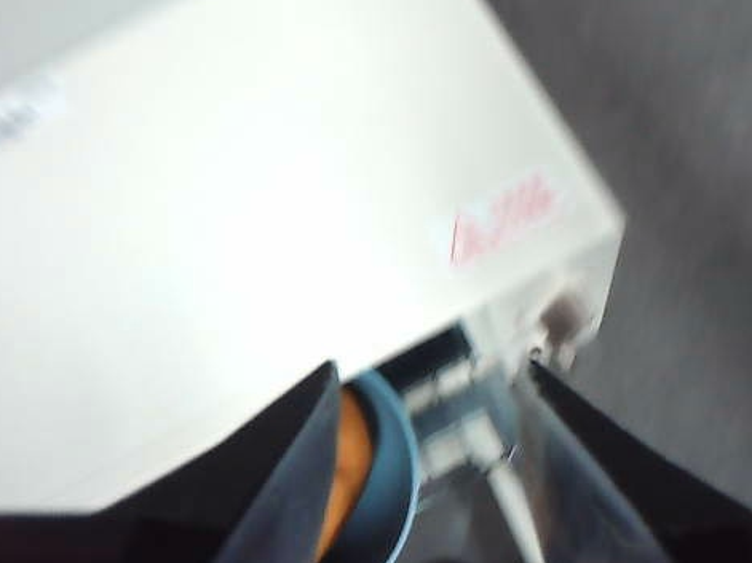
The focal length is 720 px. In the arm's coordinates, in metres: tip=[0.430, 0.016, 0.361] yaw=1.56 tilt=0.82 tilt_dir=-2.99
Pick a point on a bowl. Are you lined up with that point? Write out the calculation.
Bowl: pixel (391, 464)
Spot straight below the gripper: (496, 473)
Offset right in the image ≈ -0.058 m
Offset up in the image ≈ 0.016 m
Image right, in the arm's axes = (cos(yaw), sin(yaw)) = (cos(1.56), sin(1.56)) = (0.011, 1.000)
Image up, in the arm's axes = (-sin(yaw), cos(yaw)) = (-1.000, 0.011)
Move = offset right × image right + offset up × image up = -0.058 × (0.011, 1.000) + 0.016 × (-1.000, 0.011) = (-0.017, -0.058) m
Goal = tip + move = (0.430, 0.016) + (-0.017, -0.058) = (0.413, -0.042) m
Distance to move = √((-0.017)² + (-0.058)²) = 0.060 m
Lined up (within 0.02 m)? 0.060 ≥ 0.02, so no
